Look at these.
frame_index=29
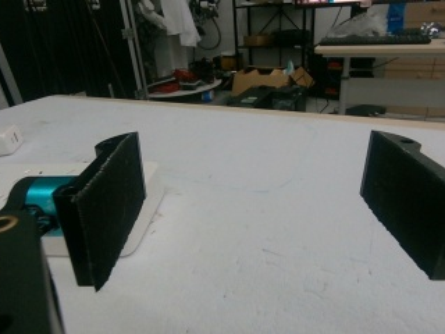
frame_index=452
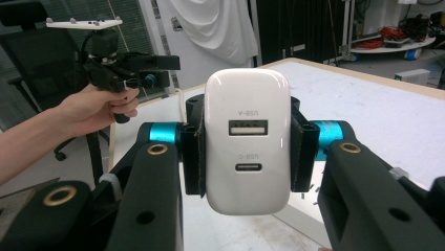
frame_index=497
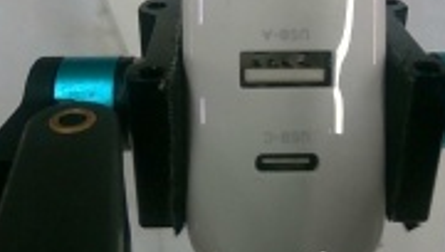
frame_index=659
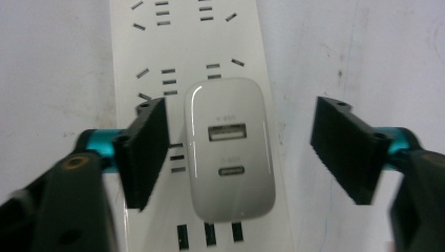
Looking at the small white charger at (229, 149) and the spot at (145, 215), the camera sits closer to the small white charger at (229, 149).
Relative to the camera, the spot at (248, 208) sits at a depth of 0.073 meters.
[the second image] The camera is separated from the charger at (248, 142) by 0.087 meters.
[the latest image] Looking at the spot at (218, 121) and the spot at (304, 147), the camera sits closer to the spot at (218, 121).
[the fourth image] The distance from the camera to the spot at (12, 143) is 0.148 meters.
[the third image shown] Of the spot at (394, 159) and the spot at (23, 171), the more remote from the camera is the spot at (394, 159).
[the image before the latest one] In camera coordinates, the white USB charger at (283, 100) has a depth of 0.088 meters.
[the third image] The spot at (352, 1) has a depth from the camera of 0.087 meters.
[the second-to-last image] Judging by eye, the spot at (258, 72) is 0.088 meters from the camera.
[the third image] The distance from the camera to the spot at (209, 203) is 0.094 meters.
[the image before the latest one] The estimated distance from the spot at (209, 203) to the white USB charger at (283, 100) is 0.022 meters.
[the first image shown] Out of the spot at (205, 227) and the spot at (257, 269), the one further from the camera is the spot at (205, 227).
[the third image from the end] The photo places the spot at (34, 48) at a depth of 1.734 meters.
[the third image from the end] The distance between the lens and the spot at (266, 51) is 1.850 meters.
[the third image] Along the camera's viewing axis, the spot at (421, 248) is 0.187 meters out.
